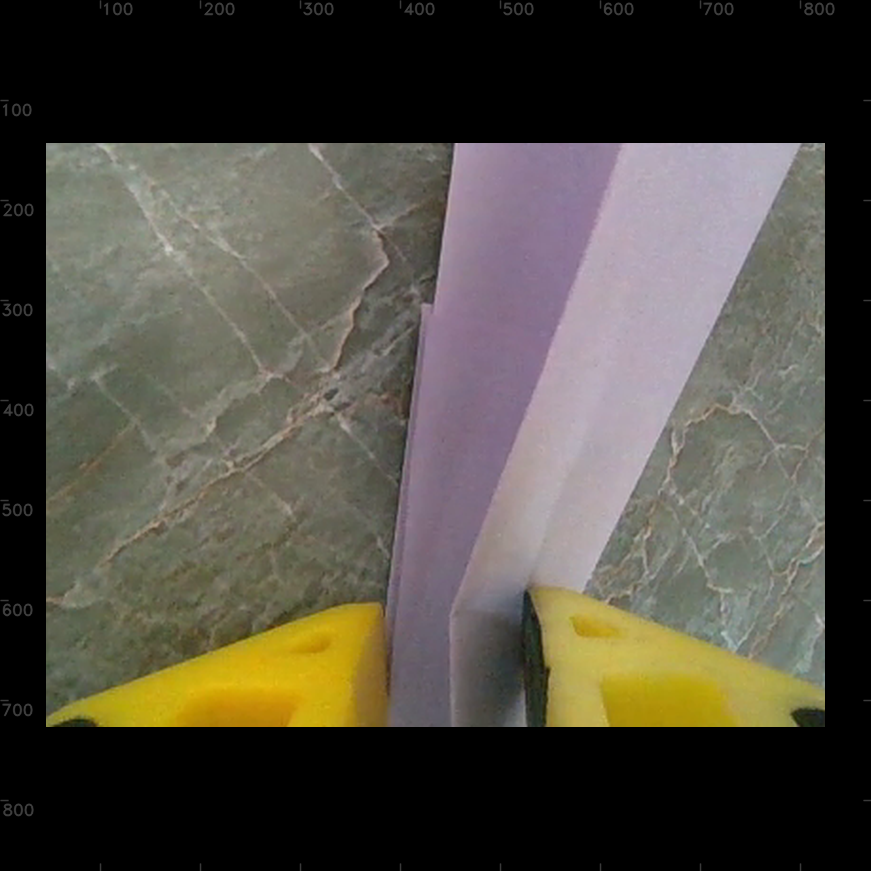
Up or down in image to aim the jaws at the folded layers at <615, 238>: up
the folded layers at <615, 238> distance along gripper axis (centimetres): 3.8
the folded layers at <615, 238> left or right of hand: right
